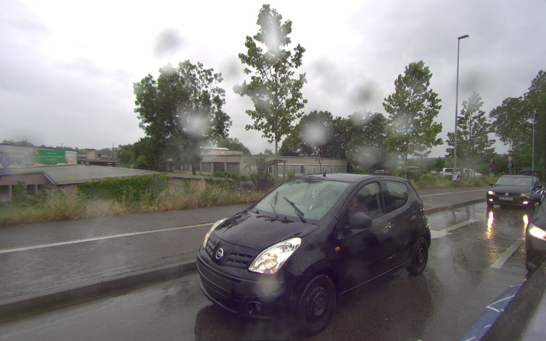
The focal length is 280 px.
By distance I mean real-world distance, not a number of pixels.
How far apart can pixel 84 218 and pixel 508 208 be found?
15358 millimetres

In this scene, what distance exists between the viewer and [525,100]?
158 ft

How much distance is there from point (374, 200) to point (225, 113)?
1411 inches

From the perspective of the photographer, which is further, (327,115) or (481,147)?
(327,115)

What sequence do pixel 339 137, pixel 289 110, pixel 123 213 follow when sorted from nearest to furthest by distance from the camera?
1. pixel 123 213
2. pixel 289 110
3. pixel 339 137

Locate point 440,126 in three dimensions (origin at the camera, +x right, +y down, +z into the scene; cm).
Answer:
(1188, -275, 1954)

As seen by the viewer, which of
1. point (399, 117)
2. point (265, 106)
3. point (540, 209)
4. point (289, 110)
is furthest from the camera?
point (399, 117)

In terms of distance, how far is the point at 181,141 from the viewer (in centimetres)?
3162

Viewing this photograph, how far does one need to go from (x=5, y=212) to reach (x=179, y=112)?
2890cm

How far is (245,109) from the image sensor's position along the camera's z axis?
13.5 meters

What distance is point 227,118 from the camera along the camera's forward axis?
3828 centimetres

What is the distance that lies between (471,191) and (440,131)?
4.25 metres

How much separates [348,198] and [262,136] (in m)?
9.95

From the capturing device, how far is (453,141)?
28.3m

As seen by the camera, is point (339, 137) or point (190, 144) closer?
point (190, 144)

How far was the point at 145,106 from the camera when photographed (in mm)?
30631

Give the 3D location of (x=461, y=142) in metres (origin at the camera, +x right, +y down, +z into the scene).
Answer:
(19.29, -2.37, 28.32)

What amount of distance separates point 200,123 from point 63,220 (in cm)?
3029

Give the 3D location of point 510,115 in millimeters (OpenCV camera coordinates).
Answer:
(40206, -8323, 47034)

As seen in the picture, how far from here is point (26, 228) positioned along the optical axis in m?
5.62

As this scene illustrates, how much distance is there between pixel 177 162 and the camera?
32.6m

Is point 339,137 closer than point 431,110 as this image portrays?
No

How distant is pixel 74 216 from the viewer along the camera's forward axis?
682 cm
